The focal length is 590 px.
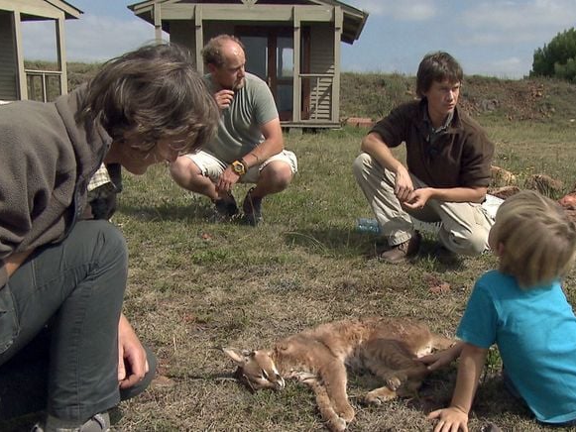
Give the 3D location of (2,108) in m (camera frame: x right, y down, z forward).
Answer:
(-0.90, -0.34, 1.91)

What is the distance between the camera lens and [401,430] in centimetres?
252

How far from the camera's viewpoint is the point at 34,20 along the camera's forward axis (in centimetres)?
1932

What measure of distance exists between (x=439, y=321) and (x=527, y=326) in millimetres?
1240

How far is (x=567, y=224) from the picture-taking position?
230 centimetres

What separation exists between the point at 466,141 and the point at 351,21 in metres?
14.7

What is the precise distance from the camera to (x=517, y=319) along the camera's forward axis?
2363mm

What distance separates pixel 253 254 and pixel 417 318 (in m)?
1.56

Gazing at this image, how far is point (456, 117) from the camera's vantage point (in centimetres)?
449

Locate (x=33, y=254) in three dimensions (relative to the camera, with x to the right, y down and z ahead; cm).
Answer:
(-87, 13, 206)

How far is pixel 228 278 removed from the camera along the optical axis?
4234 mm

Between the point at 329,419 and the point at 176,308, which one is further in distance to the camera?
the point at 176,308

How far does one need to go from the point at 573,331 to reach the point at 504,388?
0.53m

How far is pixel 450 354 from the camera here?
2840 mm

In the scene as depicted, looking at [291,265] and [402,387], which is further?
[291,265]

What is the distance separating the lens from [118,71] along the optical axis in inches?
80.6

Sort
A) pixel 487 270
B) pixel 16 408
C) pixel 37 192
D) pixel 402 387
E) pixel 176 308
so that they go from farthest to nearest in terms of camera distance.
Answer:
pixel 487 270, pixel 176 308, pixel 402 387, pixel 16 408, pixel 37 192

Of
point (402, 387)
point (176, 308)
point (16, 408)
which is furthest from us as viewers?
point (176, 308)

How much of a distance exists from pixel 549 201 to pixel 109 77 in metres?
1.79

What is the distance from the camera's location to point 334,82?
53.9 feet

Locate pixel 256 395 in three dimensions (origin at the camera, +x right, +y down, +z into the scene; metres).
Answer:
(-0.15, 0.84, 2.76)

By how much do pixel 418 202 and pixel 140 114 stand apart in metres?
2.70

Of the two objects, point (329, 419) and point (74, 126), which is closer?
point (74, 126)
